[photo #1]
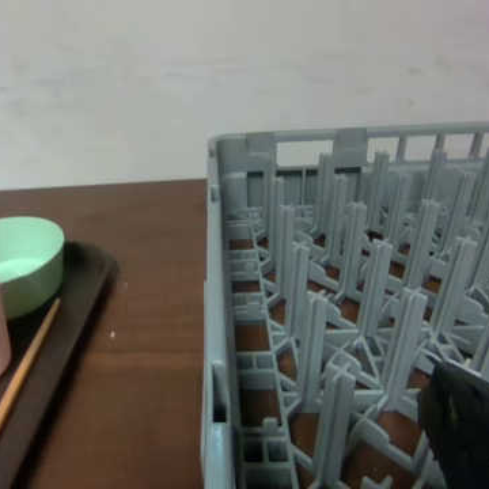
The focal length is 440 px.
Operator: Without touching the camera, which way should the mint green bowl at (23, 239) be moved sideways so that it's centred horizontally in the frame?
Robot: right
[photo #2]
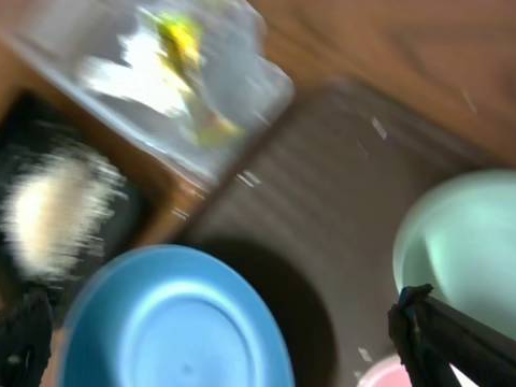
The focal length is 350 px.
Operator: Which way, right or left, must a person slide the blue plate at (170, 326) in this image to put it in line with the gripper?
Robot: right
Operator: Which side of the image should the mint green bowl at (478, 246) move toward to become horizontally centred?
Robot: left
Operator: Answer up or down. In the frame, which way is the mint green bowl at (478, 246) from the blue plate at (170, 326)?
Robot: up
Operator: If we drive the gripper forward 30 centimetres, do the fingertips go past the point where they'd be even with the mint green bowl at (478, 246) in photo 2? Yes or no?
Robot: Yes.
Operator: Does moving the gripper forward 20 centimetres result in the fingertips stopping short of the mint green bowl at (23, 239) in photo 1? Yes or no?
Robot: Yes.
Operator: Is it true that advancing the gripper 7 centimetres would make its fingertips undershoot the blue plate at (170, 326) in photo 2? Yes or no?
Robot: Yes.
